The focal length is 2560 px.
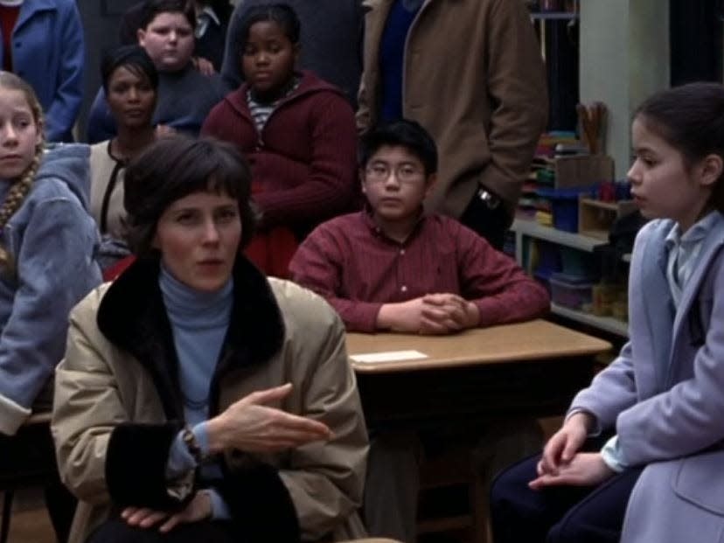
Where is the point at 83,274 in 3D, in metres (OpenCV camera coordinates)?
(-0.56, 0.01, 5.14)

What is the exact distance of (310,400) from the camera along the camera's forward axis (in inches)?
171

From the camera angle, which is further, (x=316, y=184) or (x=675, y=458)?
(x=316, y=184)

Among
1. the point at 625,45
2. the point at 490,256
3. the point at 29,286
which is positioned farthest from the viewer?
the point at 625,45

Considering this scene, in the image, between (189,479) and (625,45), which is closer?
(189,479)

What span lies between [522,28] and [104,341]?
2.77 meters

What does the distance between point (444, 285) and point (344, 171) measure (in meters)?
0.92

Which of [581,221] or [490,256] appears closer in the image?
[490,256]

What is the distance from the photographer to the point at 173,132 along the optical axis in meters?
7.32

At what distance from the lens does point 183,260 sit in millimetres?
4350

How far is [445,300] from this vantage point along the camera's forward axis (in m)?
5.84

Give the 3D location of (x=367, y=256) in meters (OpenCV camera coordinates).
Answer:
(0.01, -0.04, 6.12)

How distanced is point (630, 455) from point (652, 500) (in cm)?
18

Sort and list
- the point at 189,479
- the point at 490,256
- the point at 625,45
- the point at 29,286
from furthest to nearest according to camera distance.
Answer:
the point at 625,45 → the point at 490,256 → the point at 29,286 → the point at 189,479

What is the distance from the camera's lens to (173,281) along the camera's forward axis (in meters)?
4.40

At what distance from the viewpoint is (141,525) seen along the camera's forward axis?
13.5 feet

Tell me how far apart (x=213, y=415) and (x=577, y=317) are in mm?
5490

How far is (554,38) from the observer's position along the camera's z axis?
34.0 ft

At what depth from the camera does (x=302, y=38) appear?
24.7ft

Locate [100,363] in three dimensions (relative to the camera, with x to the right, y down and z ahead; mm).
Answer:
(-439, 154, 4297)

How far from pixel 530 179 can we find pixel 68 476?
20.3 feet

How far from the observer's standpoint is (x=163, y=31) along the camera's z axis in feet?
25.9

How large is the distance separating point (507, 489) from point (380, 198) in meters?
1.66
